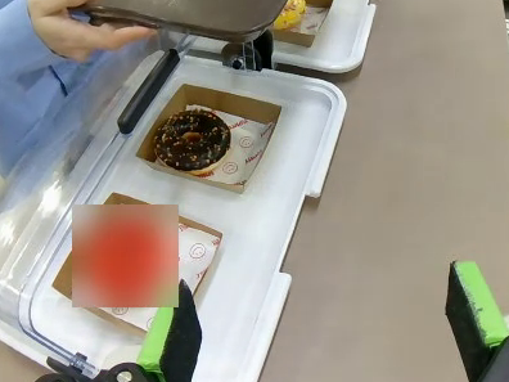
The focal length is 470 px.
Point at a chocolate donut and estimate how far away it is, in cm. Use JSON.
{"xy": [193, 139], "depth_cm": 54.5}
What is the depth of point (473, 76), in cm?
66.5
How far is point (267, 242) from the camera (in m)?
0.489
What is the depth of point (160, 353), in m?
0.102
